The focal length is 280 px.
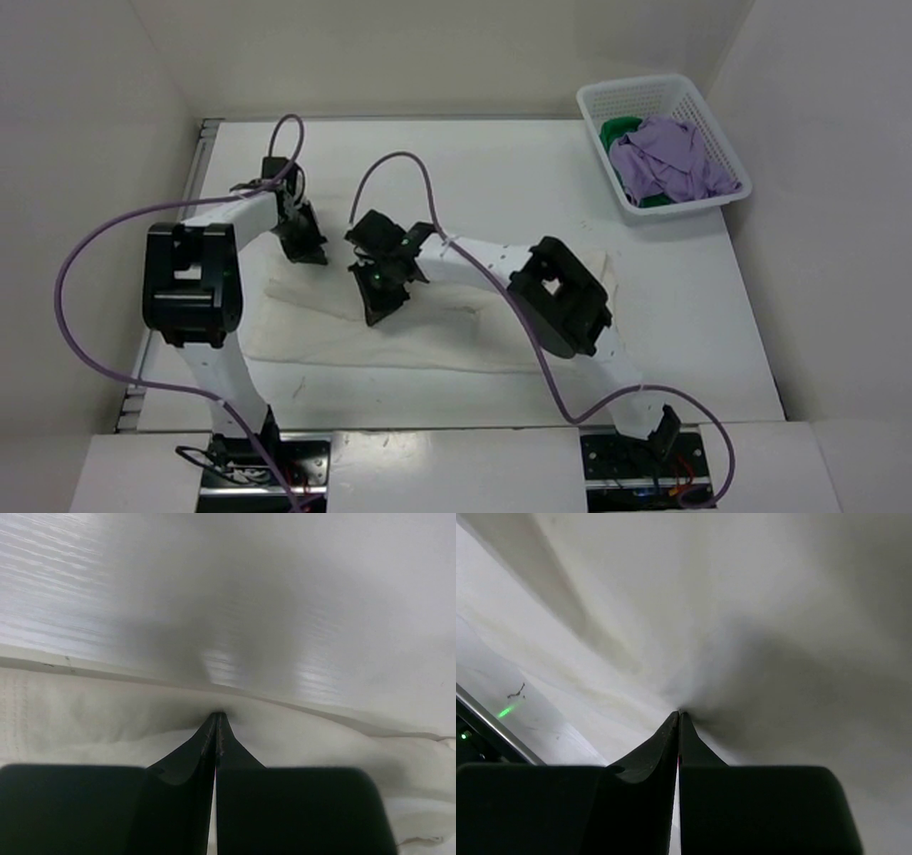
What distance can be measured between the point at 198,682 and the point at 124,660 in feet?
0.113

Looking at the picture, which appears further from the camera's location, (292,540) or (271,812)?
(292,540)

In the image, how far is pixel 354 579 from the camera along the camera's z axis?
0.121 m

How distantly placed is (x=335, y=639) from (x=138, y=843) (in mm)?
129

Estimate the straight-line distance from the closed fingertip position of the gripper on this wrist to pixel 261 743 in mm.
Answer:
36

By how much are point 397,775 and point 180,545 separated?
0.727 feet

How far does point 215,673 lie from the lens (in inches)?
5.16

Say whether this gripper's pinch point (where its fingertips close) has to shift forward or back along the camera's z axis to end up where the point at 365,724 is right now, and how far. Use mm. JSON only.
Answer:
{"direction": "forward", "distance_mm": 31}

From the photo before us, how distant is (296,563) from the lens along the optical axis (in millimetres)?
112

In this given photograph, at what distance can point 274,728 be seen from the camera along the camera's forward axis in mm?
162

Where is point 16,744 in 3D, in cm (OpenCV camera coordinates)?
(-9.7, 2.7, 12.7)

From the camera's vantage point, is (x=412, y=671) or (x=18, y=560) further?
(x=412, y=671)

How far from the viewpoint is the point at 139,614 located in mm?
109

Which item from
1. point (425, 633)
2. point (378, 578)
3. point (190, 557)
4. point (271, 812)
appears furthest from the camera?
point (425, 633)

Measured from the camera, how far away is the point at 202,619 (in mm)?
115

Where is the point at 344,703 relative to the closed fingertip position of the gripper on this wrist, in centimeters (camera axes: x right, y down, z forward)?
(7.5, -0.7, 1.6)

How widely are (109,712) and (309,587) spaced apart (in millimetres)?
105

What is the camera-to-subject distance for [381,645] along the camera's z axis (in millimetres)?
147

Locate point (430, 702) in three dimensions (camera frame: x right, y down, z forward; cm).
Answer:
(13.6, 1.0, 18.5)

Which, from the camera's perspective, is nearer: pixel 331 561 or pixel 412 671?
pixel 331 561

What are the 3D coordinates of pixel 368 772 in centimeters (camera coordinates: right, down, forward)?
(10.3, 6.3, 20.5)

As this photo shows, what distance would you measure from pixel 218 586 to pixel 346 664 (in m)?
0.082

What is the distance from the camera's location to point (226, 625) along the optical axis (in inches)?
4.69

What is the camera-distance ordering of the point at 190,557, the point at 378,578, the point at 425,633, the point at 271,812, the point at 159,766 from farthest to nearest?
the point at 425,633
the point at 378,578
the point at 190,557
the point at 159,766
the point at 271,812

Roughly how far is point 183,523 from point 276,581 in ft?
0.137

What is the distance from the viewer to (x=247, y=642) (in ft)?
0.414

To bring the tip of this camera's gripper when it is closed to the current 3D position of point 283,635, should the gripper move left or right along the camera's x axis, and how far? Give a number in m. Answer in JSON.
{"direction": "right", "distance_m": 0.032}
